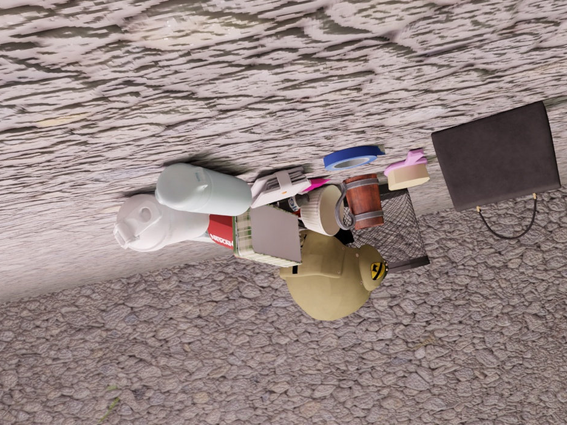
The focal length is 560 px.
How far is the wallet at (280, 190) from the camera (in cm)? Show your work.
Edges: (250, 205), (310, 185)
True span across the line of sight ≈ 11.3 cm
Span in the image = √((310 - 250)² + (205 - 185)²) = 63 px
Depth = focal length · true span / span in the image = 560 · 11.3 / 63 = 100.4 cm
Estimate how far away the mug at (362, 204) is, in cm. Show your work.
Edges: (360, 175), (360, 229)
True span across the line of sight ≈ 12.0 cm
Span in the image = 229 - 175 = 54 px
Depth = focal length · true span / span in the image = 560 · 12.0 / 54 = 124.4 cm
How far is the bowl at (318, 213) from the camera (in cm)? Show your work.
Edges: (329, 184), (329, 236)
True span across the line of sight ≈ 11.7 cm
Span in the image = 236 - 184 = 52 px
Depth = focal length · true span / span in the image = 560 · 11.7 / 52 = 126.0 cm
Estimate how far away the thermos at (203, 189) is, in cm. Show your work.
Edges: (157, 180), (251, 204)
True span across the line of sight ≈ 14.3 cm
Span in the image = √((251 - 157)² + (204 - 180)²) = 97 px
Depth = focal length · true span / span in the image = 560 · 14.3 / 97 = 82.6 cm
